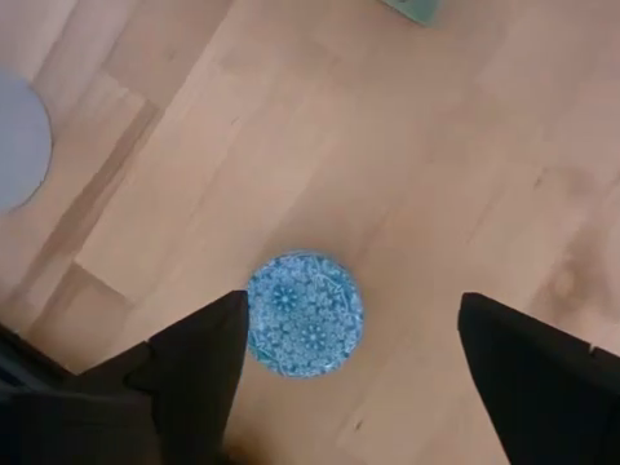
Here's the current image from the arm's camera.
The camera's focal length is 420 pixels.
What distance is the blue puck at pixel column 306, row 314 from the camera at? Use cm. 21 centimeters
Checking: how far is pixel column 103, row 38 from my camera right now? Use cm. 25 centimeters
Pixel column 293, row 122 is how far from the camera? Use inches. 10 inches
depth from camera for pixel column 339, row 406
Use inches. 10 inches
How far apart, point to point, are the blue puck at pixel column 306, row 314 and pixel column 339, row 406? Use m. 0.07 meters
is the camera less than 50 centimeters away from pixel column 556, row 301 yes
